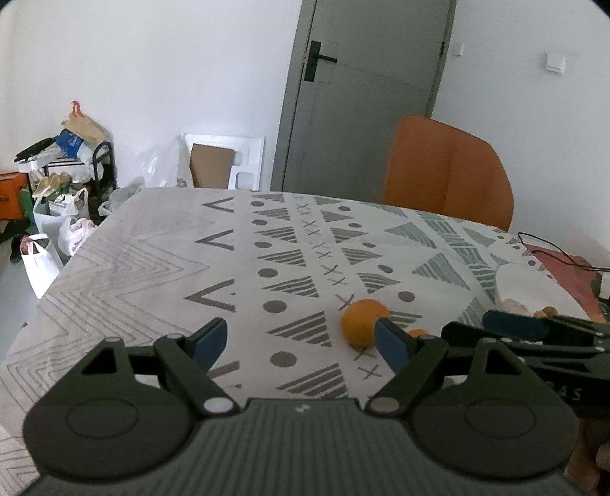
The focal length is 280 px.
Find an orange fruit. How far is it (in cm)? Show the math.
Position in the image: (361, 316)
Edge pixels: (350, 344), (375, 300)
Size in pixels = sqrt((375 - 350)^2 + (344 - 300)^2) = 51 px
Real size: about 3.7 cm
Depth = focal length * real size / size in pixels = 280 * 3.7 / 51 = 20.3 cm
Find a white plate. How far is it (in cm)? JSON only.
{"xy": [528, 286], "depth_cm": 28.2}
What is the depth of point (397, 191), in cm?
59.8
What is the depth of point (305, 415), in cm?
5.6
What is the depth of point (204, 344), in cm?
11.0
